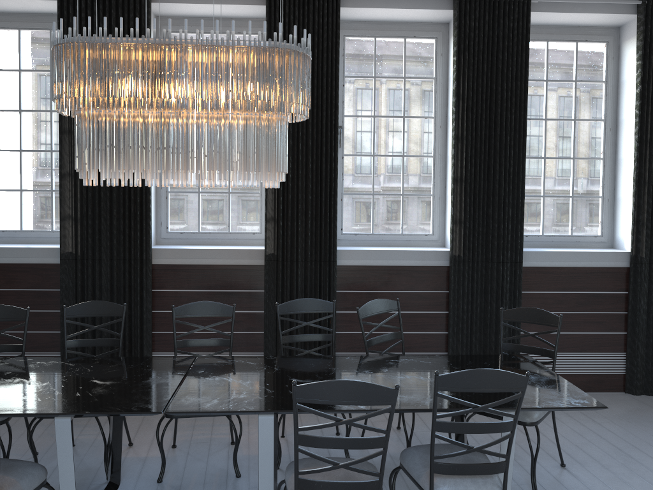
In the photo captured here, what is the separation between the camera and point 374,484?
2.23 m

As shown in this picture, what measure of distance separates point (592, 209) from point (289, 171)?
2.78 metres

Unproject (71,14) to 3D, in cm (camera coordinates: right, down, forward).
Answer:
(-201, -163, 445)

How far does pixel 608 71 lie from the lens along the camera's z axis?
506cm

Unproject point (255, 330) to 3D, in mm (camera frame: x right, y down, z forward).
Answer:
(-592, 902, 4702)

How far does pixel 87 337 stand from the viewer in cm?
458

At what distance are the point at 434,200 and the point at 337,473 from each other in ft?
10.1

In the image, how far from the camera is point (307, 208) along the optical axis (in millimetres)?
4617

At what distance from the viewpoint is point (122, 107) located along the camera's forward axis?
2923 mm

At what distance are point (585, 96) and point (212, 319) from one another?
384 cm

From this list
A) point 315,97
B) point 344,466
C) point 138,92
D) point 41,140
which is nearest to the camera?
point 344,466

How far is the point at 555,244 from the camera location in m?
5.12

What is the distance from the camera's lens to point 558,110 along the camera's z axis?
5.09m

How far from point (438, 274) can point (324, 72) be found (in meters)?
1.91

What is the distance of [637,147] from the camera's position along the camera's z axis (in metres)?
4.69

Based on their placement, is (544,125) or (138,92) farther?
(544,125)

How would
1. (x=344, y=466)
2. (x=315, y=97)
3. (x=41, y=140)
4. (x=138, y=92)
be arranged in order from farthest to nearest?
(x=41, y=140) → (x=315, y=97) → (x=138, y=92) → (x=344, y=466)

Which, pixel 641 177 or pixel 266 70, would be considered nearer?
pixel 266 70

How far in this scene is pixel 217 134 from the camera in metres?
2.70

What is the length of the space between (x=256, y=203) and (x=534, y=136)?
8.45 feet

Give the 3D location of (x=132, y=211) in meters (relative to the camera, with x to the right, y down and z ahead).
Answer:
(-1.56, -0.09, 4.54)

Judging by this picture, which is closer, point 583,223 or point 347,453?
point 347,453

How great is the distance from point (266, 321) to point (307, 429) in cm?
250
